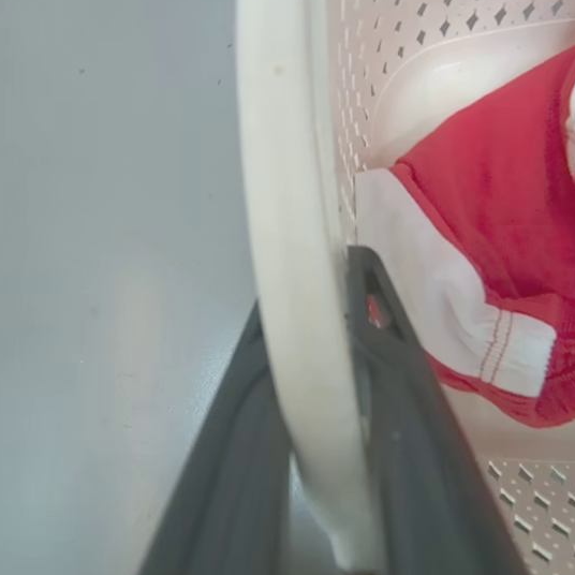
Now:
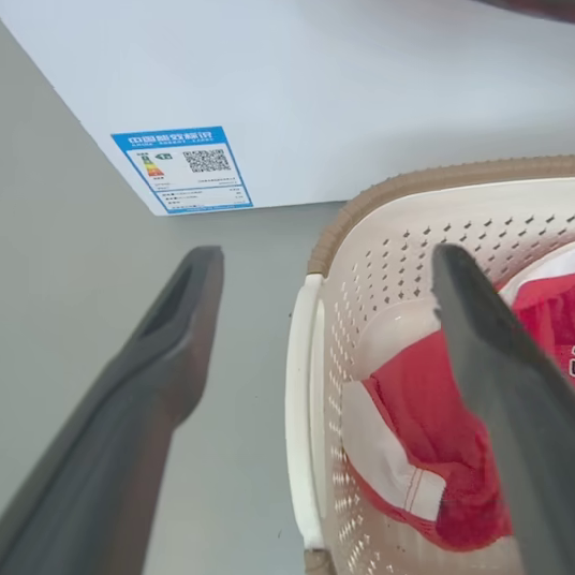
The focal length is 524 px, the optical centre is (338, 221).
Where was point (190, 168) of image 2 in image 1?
out of view
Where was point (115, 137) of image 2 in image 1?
out of view
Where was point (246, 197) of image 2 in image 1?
out of view
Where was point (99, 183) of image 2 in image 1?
out of view
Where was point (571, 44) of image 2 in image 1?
out of view
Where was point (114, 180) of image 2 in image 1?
out of view
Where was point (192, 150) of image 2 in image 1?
out of view
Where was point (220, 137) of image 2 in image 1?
out of view
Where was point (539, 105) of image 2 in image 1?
out of view
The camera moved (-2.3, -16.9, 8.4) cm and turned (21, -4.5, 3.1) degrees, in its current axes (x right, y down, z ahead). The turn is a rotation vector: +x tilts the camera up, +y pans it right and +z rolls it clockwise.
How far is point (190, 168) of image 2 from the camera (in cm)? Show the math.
In image 1: out of view, so can't triangulate
Estimated depth ~ 35.0 cm
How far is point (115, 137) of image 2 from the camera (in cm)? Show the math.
In image 1: out of view, so can't triangulate
Estimated depth ~ 31.6 cm
